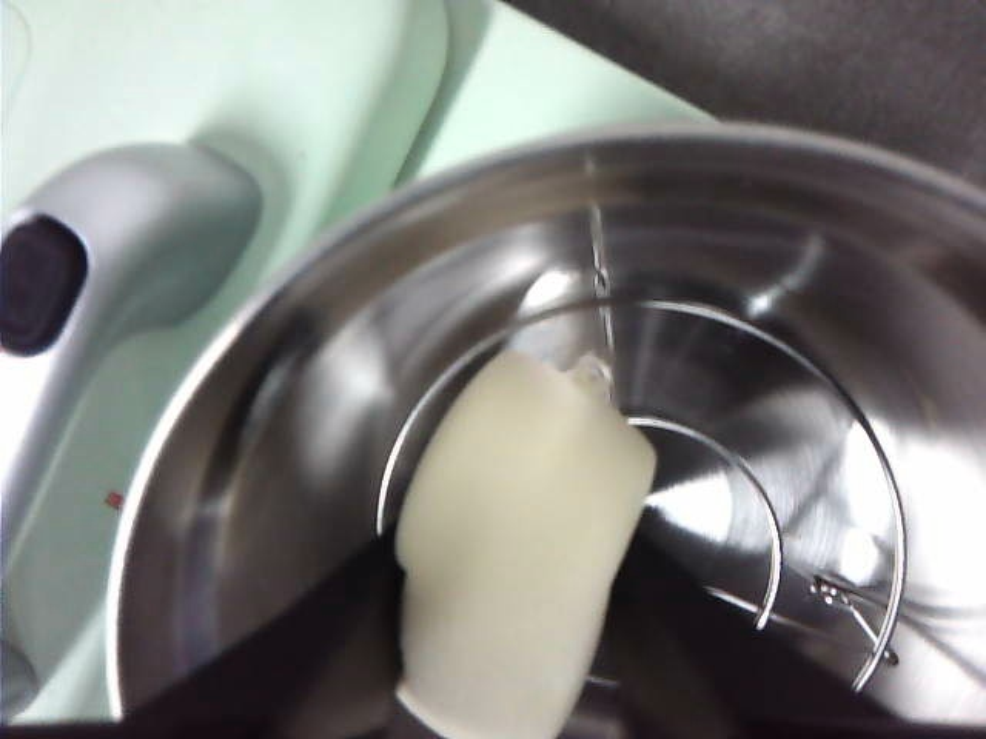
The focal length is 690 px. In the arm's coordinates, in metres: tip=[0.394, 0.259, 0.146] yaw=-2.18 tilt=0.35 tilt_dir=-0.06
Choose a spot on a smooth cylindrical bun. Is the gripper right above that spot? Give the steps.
Smooth cylindrical bun: at (515, 562)
Spot straight below the gripper: (510, 534)
Offset right in the image ≈ 0.005 m
Offset up in the image ≈ 0.006 m, after correcting for the viewing angle (in raw pixels, the point is below the landing spot)
Image right, in the arm's axes = (cos(yaw), sin(yaw)) = (cos(-2.18), sin(-2.18)) = (-0.572, -0.820)
Image up, in the arm's axes = (-sin(yaw), cos(yaw)) = (0.820, -0.572)
Move = offset right * image right + offset up * image up = 0.005 * (-0.572, -0.820) + 0.006 * (0.820, -0.572) = (0.002, -0.008) m
Goal = tip + move = (0.394, 0.259) + (0.002, -0.008) = (0.396, 0.251) m
Distance to move = sqrt(0.002^2 + (-0.008)^2) = 0.008 m
Lined up (within 0.02 m)? 0.008 < 0.02, so yes
